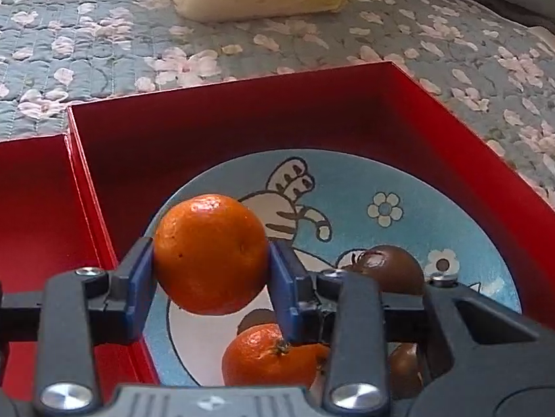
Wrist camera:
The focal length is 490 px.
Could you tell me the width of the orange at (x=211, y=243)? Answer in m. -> Maybe 0.032 meters.
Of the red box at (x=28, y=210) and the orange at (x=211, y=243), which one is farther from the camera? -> Looks like the red box.
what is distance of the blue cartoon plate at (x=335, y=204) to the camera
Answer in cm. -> I'd estimate 29.7 centimeters.
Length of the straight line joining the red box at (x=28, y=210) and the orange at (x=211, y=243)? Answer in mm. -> approx 186 millimeters
